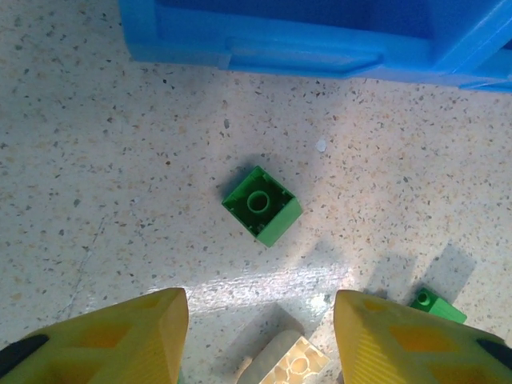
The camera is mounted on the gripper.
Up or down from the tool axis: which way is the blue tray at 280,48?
Up
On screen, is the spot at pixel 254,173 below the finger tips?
Nope
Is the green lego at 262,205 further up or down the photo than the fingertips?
Up
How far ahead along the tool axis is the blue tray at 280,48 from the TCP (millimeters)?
About 78mm
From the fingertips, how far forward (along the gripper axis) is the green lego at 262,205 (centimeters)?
About 8.9cm
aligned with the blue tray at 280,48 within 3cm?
Nope
